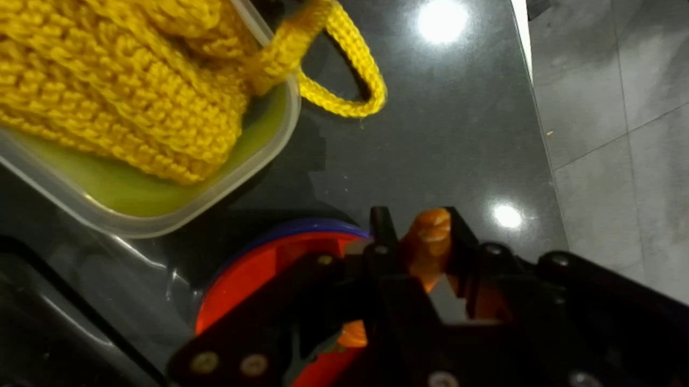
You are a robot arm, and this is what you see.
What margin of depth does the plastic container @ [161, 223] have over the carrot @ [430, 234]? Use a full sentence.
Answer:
The distance from the camera to the plastic container @ [161, 223] minus the distance to the carrot @ [430, 234] comes out to 4.1 centimetres.
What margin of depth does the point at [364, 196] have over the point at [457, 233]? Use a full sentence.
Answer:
The distance from the camera to the point at [364, 196] minus the distance to the point at [457, 233] comes out to 12.4 centimetres.
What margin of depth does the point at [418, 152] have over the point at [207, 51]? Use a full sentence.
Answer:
The distance from the camera to the point at [418, 152] minus the distance to the point at [207, 51] comes out to 10.0 centimetres.
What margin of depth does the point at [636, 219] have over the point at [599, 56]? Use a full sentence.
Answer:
The distance from the camera to the point at [636, 219] minus the distance to the point at [599, 56] comes out to 36.2 centimetres.
